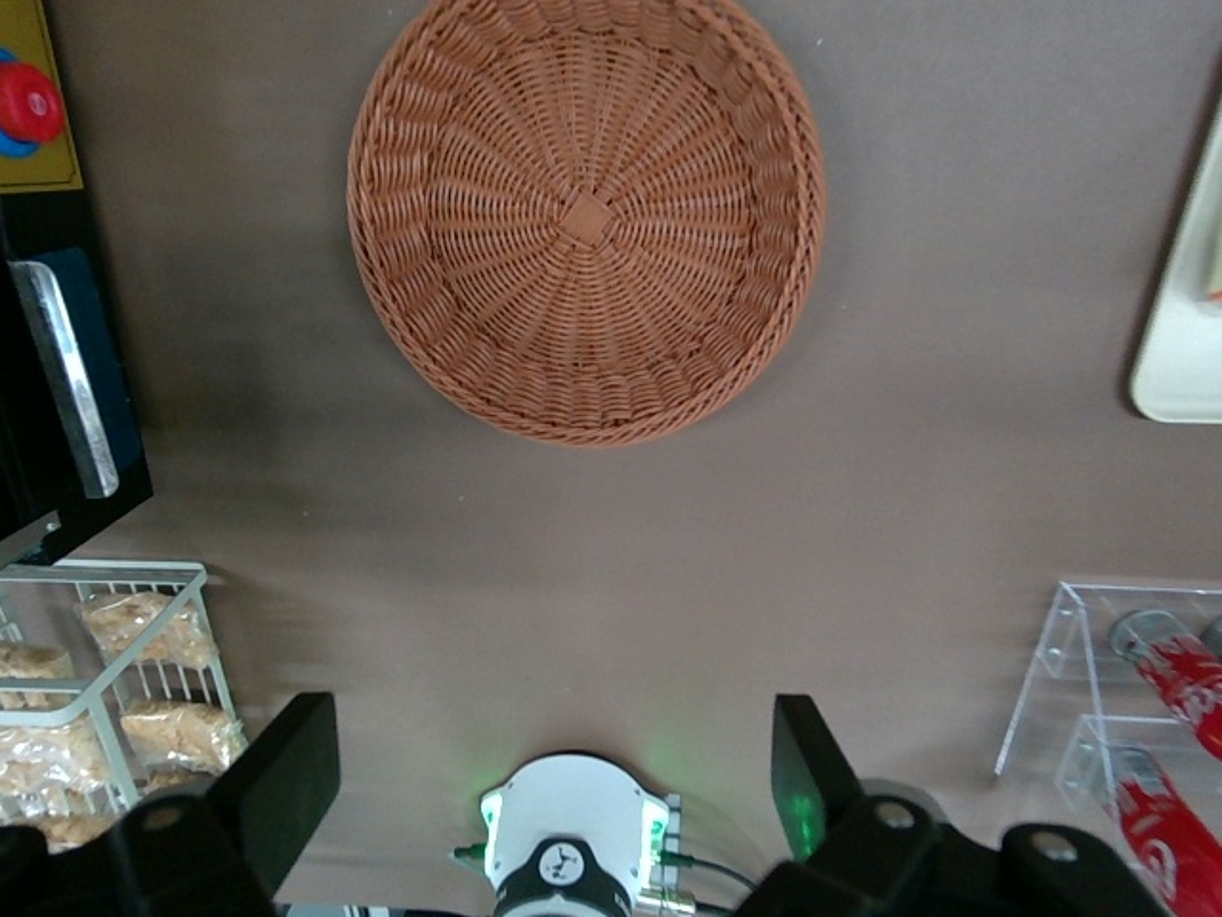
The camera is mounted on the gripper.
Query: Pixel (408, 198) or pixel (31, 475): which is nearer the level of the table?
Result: Pixel (408, 198)
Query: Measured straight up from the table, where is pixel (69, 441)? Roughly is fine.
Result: 5 in
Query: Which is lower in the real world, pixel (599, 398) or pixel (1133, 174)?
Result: Pixel (1133, 174)
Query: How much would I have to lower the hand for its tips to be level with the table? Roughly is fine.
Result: 16 in
